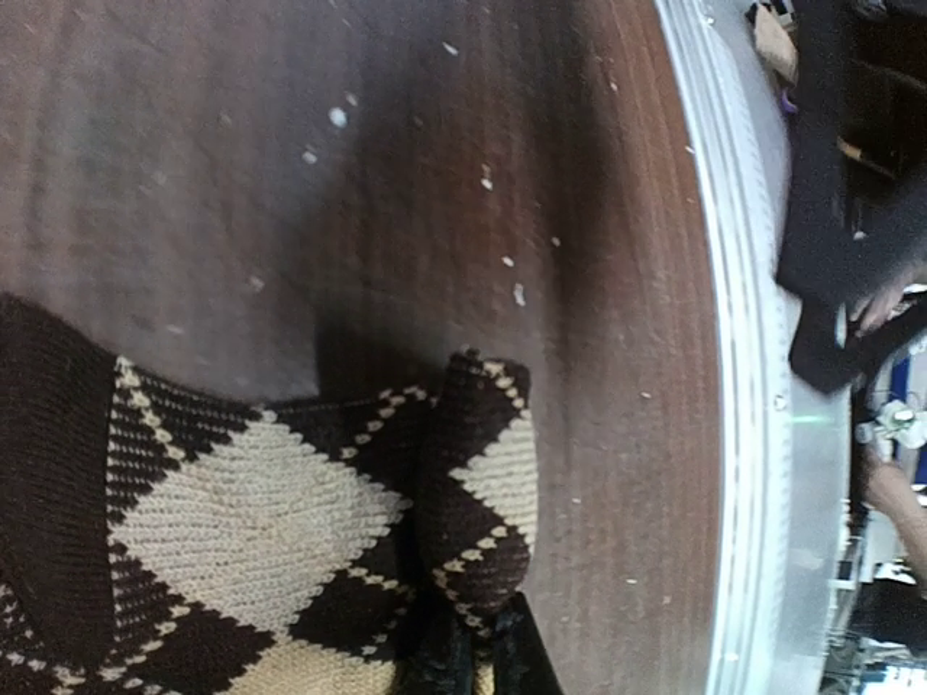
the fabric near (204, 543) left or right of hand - Left
